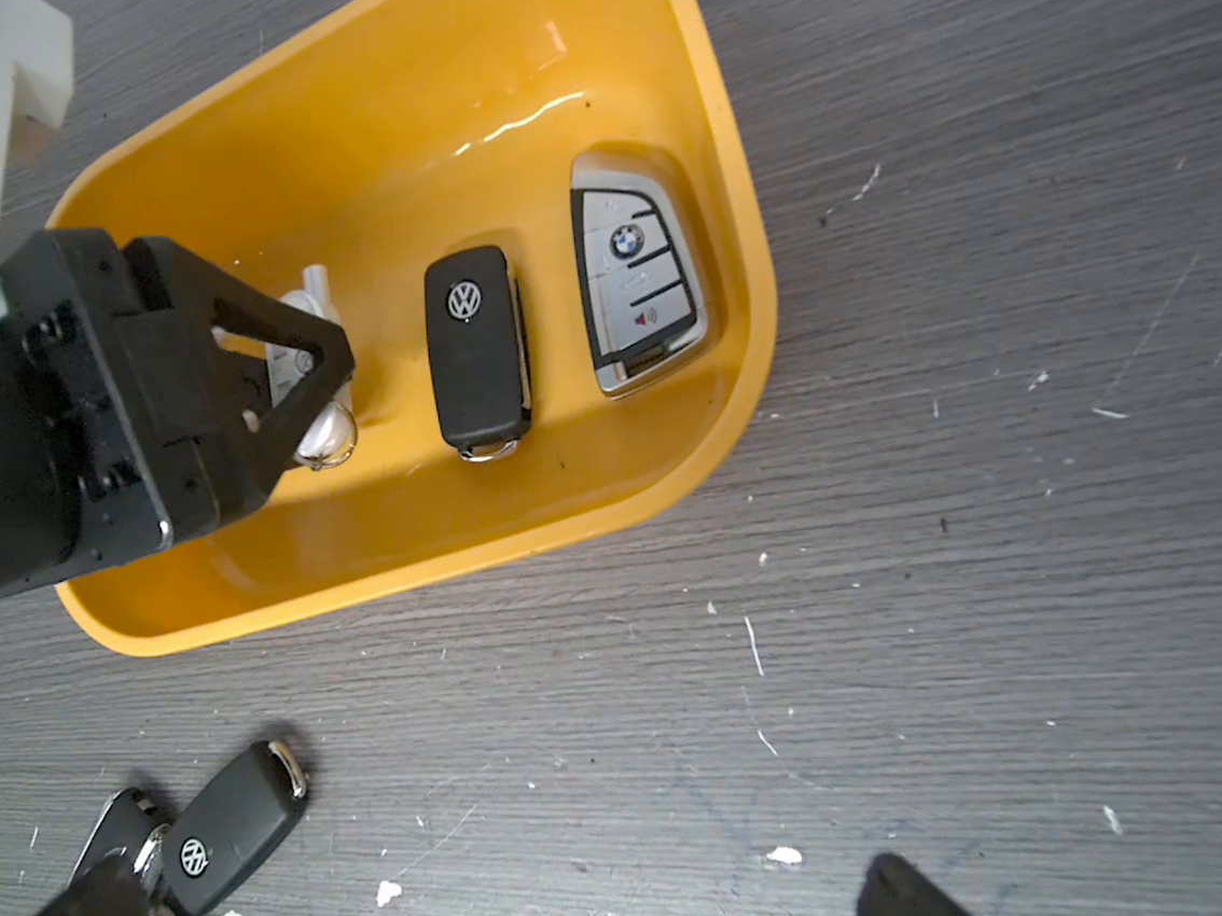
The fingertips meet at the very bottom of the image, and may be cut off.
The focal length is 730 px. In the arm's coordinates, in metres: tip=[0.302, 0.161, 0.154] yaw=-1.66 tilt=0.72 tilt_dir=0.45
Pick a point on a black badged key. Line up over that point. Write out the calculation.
Black badged key: at (246, 808)
Where the gripper would land: (715, 710)
Offset right in the image ≈ -0.169 m
Offset up in the image ≈ -0.042 m
Image right, in the arm's axes = (cos(yaw), sin(yaw)) = (cos(-1.66), sin(-1.66)) = (-0.089, -0.996)
Image up, in the arm's axes = (-sin(yaw), cos(yaw)) = (0.996, -0.089)
Move = offset right * image right + offset up * image up = -0.169 * (-0.089, -0.996) + (-0.042) * (0.996, -0.089) = (-0.027, 0.172) m
Goal = tip + move = (0.302, 0.161) + (-0.027, 0.172) = (0.275, 0.333) m
Distance to move = sqrt((-0.027)^2 + 0.172^2) = 0.174 m
Lined up before the move (within 0.02 m)? 0.174 >= 0.02, so no
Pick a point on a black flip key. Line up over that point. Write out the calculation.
Black flip key: at (469, 288)
Where the gripper would land: (715, 710)
Offset right in the image ≈ -0.073 m
Offset up in the image ≈ 0.128 m
Image right, in the arm's axes = (cos(yaw), sin(yaw)) = (cos(-1.66), sin(-1.66)) = (-0.089, -0.996)
Image up, in the arm's axes = (-sin(yaw), cos(yaw)) = (0.996, -0.089)
Move = offset right * image right + offset up * image up = -0.073 * (-0.089, -0.996) + 0.128 * (0.996, -0.089) = (0.134, 0.061) m
Goal = tip + move = (0.302, 0.161) + (0.134, 0.061) = (0.436, 0.222) m
Distance to move = sqrt(0.134^2 + 0.061^2) = 0.147 m
Lined up before the move (within 0.02 m)? 0.147 >= 0.02, so no
